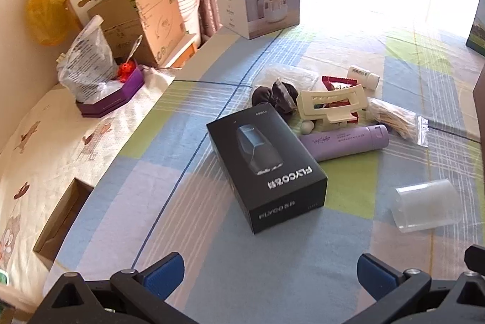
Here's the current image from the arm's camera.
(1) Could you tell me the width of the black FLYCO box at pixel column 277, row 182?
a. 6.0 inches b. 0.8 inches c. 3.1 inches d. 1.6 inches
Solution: c
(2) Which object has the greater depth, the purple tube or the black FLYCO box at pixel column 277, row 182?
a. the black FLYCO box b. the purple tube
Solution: b
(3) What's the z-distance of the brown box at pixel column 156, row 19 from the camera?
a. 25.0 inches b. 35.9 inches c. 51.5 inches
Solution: b
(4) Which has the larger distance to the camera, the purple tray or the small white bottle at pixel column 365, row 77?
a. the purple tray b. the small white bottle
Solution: a
